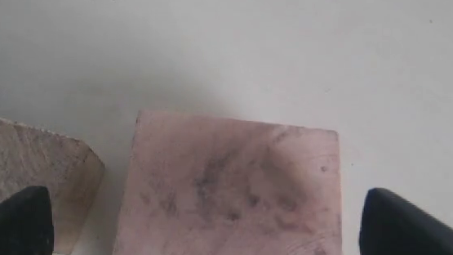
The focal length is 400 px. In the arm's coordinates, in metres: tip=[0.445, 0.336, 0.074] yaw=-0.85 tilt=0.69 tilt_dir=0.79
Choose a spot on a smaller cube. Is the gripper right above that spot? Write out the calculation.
Smaller cube: pixel (24, 173)
Where the gripper would land: (212, 221)
Offset right in the image ≈ -0.084 m
Offset up in the image ≈ 0.022 m
Image right, in the arm's axes = (cos(yaw), sin(yaw)) = (cos(-0.85), sin(-0.85)) = (0.660, -0.751)
Image up, in the arm's axes = (-sin(yaw), cos(yaw)) = (0.751, 0.660)
Move = offset right × image right + offset up × image up = -0.084 × (0.660, -0.751) + 0.022 × (0.751, 0.660) = (-0.039, 0.078) m
Goal = tip + move = (0.445, 0.336) + (-0.039, 0.078) = (0.406, 0.414) m
Distance to move = √((-0.039)² + 0.078²) = 0.087 m
Lined up (within 0.02 m)? 0.087 ≥ 0.02, so no
